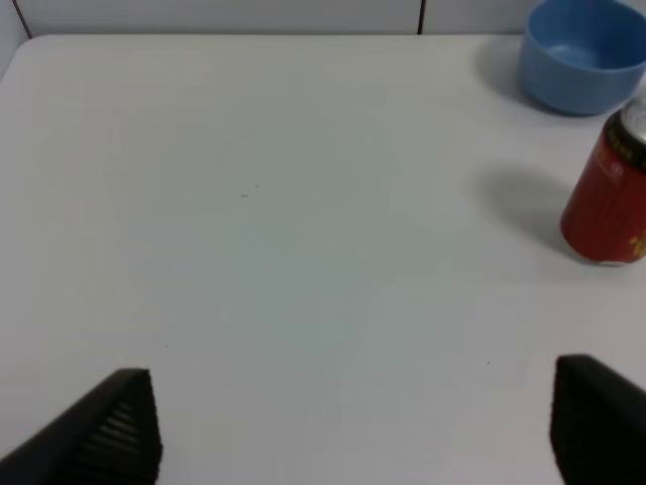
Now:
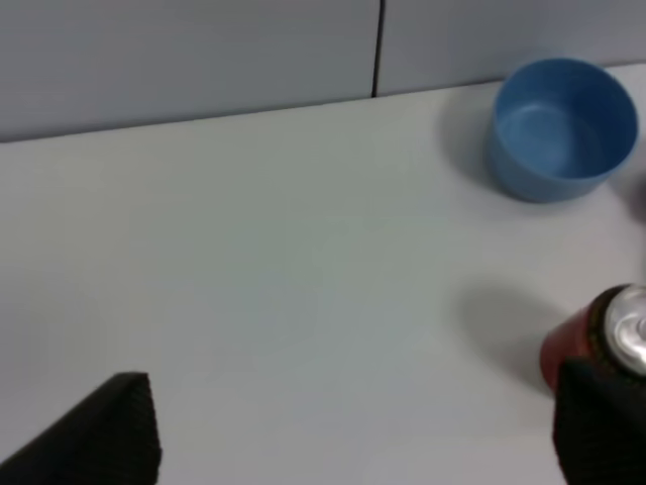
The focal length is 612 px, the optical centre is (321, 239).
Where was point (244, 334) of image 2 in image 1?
[277, 182]
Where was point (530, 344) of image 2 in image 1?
[553, 215]
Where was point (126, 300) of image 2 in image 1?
[173, 148]
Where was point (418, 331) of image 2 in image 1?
[443, 196]
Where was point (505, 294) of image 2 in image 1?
[530, 177]
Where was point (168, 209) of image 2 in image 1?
[222, 92]
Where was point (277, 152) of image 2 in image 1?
[326, 64]
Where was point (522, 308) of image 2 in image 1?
[547, 189]
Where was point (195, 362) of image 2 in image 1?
[227, 196]
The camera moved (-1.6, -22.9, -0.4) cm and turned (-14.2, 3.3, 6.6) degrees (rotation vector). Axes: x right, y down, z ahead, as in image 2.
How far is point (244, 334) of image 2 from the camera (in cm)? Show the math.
Same point in image 1: (277, 182)
Lens distortion: small
Corrected for the turn = (277, 182) rotated by (14.2, -3.3, -6.6) degrees = (222, 30)
Parallax in y = 30 - 334 = -304 px
Pixels from centre = 30 - 239 = -209 px
Depth = (focal length * move down - pixels from centre * move ahead) / parallax = (612 * (-22.9) - (-209) * (-0.4)) / (-304) = (-14014.8 - 83.6) / (-304) = -14098.4 / (-304) = 46.4 cm
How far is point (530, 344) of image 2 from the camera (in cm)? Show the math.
Same point in image 1: (553, 215)
Lens distortion: small
Corrected for the turn = (553, 215) rotated by (14.2, -3.3, -6.6) degrees = (510, 35)
Parallax in y = 35 - 344 = -309 px
Pixels from centre = 35 - 239 = -204 px
Depth = (focal length * move down - pixels from centre * move ahead) / parallax = (612 * (-22.9) - (-204) * (-0.4)) / (-309) = (-14014.8 - 81.6) / (-309) = -14096.4 / (-309) = 45.6 cm
